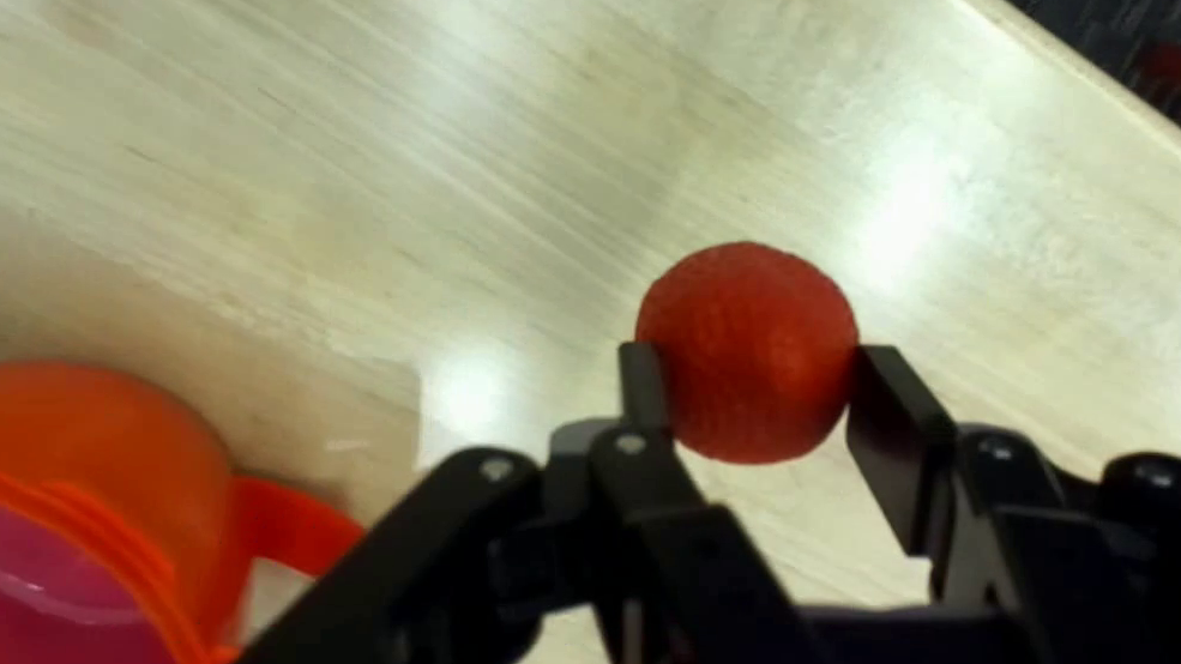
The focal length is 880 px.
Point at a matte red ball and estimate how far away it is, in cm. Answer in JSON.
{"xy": [749, 327], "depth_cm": 15.6}
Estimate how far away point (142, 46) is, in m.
0.22
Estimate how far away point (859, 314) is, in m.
0.25
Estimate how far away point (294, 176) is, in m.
0.24
